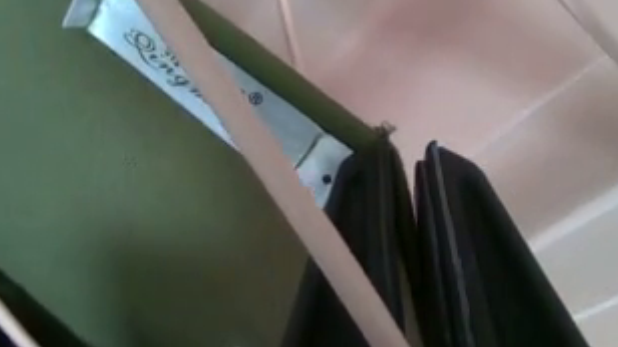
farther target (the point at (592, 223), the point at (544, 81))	the point at (592, 223)
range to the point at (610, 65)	42.6 cm
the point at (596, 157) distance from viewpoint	50.8 cm
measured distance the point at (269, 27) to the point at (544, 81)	20.1 cm
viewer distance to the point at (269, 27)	48.0 cm
